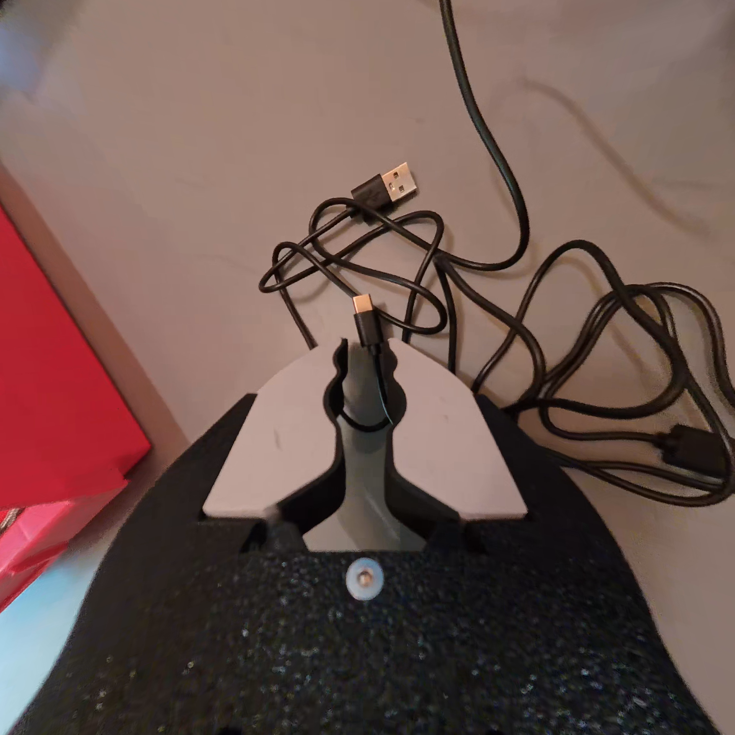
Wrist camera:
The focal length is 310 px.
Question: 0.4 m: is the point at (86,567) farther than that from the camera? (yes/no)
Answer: no

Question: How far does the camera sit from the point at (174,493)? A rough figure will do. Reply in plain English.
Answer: Maybe 0.07 m.

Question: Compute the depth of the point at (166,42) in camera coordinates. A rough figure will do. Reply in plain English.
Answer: The depth is 0.18 m.

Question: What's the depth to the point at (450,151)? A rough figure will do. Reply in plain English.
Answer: Roughly 0.14 m.

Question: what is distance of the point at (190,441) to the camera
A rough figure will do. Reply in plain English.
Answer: It's roughly 0.18 m from the lens.

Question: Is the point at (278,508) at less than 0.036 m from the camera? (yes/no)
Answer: no

